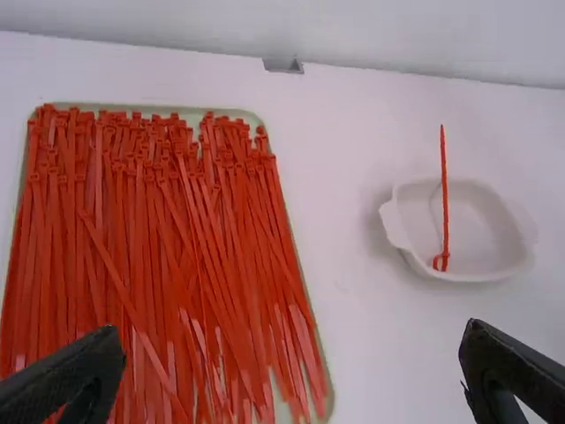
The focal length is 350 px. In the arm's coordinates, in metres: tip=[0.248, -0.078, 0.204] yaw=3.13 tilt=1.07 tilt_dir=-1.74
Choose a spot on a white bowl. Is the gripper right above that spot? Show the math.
White bowl: pixel (390, 219)
Going straight down, the gripper lands at: (215, 410)
Gap right in the image ≈ 0.172 m
Gap up in the image ≈ 0.192 m
Image right, in the arm's axes = (cos(yaw), sin(yaw)) = (cos(3.13), sin(3.13)) = (-1.000, 0.012)
Image up, in the arm's axes = (-sin(yaw), cos(yaw)) = (-0.012, -1.000)
Move = gap right × image right + gap up × image up = 0.172 × (-1.000, 0.012) + 0.192 × (-0.012, -1.000) = (-0.174, -0.190) m
New position = tip + move = (0.248, -0.078) + (-0.174, -0.190) = (0.074, -0.268) m
Distance to move = √((-0.174)² + (-0.190)²) = 0.258 m
Lined up (within 0.02 m)? 0.258 ≥ 0.02, so no
